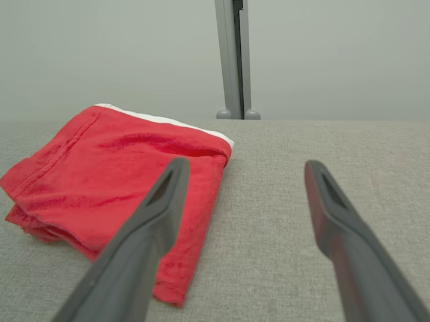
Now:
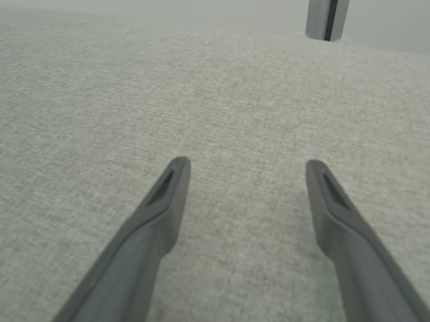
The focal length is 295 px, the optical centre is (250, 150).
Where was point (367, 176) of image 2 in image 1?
[232, 187]
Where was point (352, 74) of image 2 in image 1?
[234, 140]
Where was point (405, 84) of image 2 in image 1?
[261, 141]
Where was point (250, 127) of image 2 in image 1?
hidden
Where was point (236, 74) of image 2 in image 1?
hidden
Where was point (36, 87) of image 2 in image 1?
hidden
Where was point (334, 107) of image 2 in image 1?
hidden
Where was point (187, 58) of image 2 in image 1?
hidden
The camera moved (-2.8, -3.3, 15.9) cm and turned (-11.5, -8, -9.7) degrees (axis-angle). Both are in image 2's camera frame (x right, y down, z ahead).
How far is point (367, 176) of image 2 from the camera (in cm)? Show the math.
Match in image 1: (232, 187)
Lens distortion: small
With the camera's turn undone = (232, 187) rotated by (11.5, 8, 9.7) degrees = (272, 128)
Disparity in x = 272 - 367 = -95 px
Pixels from centre = 272 - 250 = 22 px
Depth = (focal length * move right - pixels from centre * move ahead) / disparity = (295 * (-2.8) - 22 * 15.9) / (-95) = (-826 - 349.8) / (-95) = -1175.8 / (-95) = 12.4 cm
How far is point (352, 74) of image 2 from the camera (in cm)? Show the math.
Match in image 1: (234, 140)
Lens distortion: small
With the camera's turn undone = (234, 140) rotated by (11.5, 8, 9.7) degrees = (282, 80)
Disparity in x = 282 - 352 = -70 px
Pixels from centre = 282 - 250 = 32 px
Depth = (focal length * move right - pixels from centre * move ahead) / disparity = (295 * (-2.8) - 32 * 15.9) / (-70) = (-826 - 508.8) / (-70) = -1334.8 / (-70) = 19.1 cm
